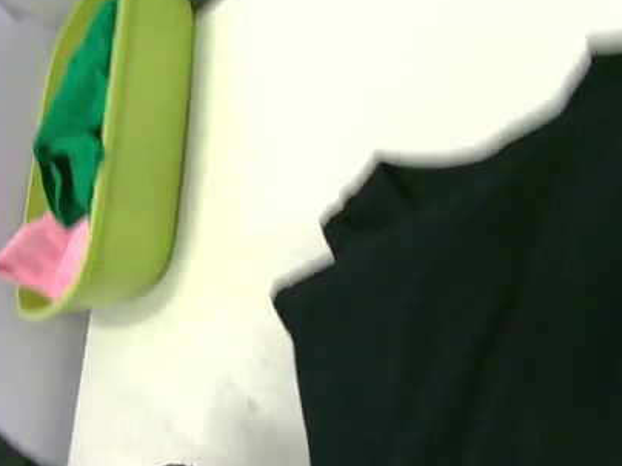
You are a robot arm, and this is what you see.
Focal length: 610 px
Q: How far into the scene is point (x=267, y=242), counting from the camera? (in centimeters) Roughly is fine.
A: About 42 cm.
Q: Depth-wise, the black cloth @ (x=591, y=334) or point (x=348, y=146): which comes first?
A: The black cloth @ (x=591, y=334).
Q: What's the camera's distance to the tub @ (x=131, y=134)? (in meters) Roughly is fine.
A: About 0.52 m.
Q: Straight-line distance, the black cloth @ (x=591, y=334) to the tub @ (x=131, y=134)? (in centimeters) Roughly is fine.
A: About 42 cm.
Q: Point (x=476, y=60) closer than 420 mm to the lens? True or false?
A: True.
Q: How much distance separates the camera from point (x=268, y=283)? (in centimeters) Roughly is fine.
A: About 41 cm.
